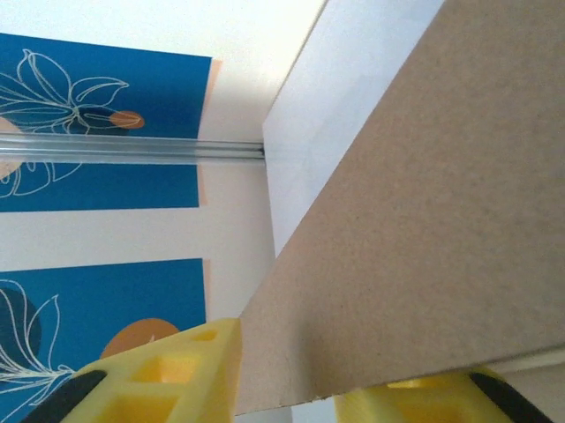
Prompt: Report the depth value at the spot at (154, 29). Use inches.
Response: Around 17.8 in

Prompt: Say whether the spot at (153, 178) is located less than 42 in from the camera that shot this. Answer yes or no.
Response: Yes

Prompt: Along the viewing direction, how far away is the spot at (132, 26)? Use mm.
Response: Around 444 mm

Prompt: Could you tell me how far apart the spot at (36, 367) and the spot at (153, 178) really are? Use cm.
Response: Around 38.5 cm

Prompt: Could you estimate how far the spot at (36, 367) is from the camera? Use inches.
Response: Around 22.3 in

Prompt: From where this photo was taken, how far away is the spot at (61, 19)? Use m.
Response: Around 0.422 m

